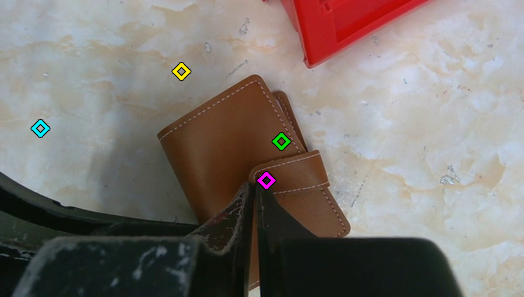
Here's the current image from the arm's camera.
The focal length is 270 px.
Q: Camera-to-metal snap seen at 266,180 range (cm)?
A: 14.7 centimeters
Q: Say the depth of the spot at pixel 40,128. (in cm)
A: 16.7 centimeters
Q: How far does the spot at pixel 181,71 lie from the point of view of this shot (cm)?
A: 16.3 centimeters
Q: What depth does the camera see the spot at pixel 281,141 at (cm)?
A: 14.9 centimeters
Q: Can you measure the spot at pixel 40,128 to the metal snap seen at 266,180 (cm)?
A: 14.7 centimeters
